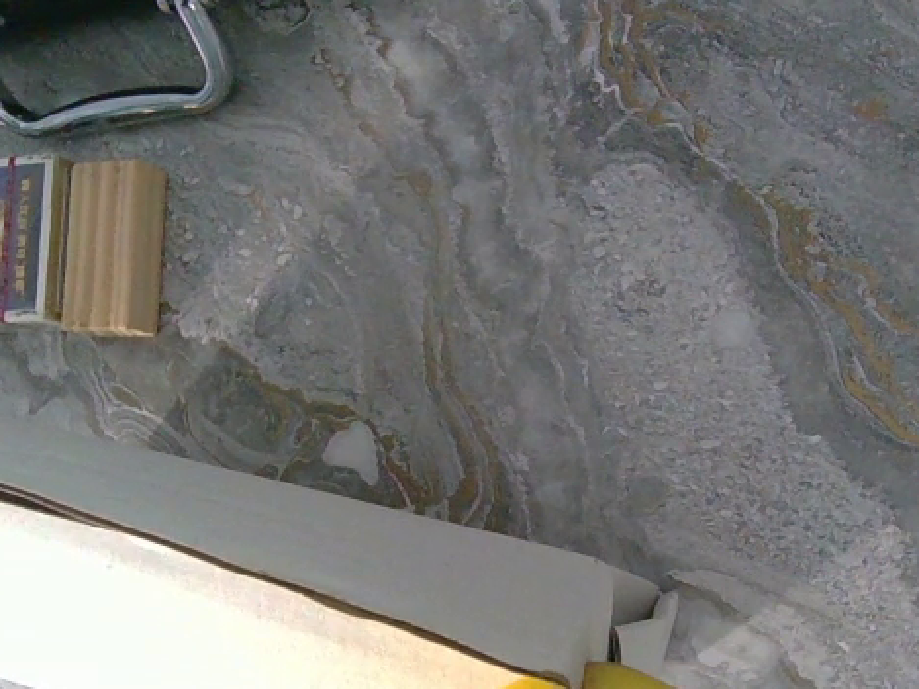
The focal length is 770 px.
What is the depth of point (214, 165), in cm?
27.2
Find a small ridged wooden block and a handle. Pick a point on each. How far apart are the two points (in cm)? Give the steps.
Small ridged wooden block: at (118, 204), depth ~ 26.3 cm
Handle: at (140, 104), depth ~ 26.9 cm
Difference across the image ~ 3.7 cm
Depth difference = 26.9 - 26.3 = 0.6 cm
Total distance = sqrt(difference across the image**2 + depth difference**2) = sqrt(3.7**2 + 0.6**2) = 3.7 cm
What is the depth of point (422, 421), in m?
0.247
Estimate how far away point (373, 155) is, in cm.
25.7
